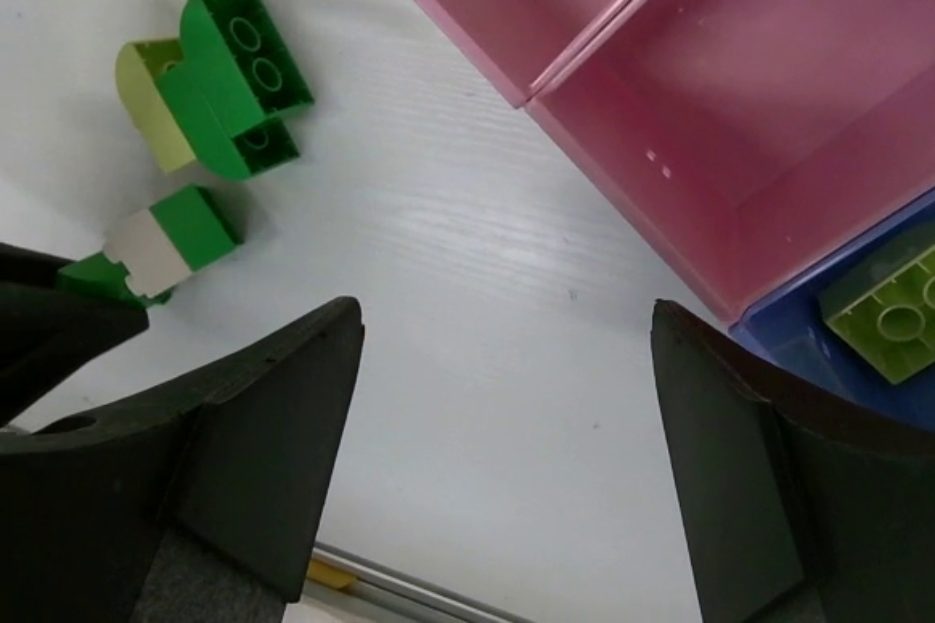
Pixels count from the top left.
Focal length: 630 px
to reach the rounded pale yellow-green brick @ (140,61) do the jaws go right? Reply YES or NO.
NO
How far left or right of the fingertips is the green brick @ (934,289) in centimetres?
12.7cm right.
What forward advance puts the fingertips level with the green brick @ (934,289) in centimetres?
Roughly 2.7cm ahead of the tips.
How far back from the lens is the rounded pale yellow-green brick @ (140,61) in centimetres?
Around 23.1cm.
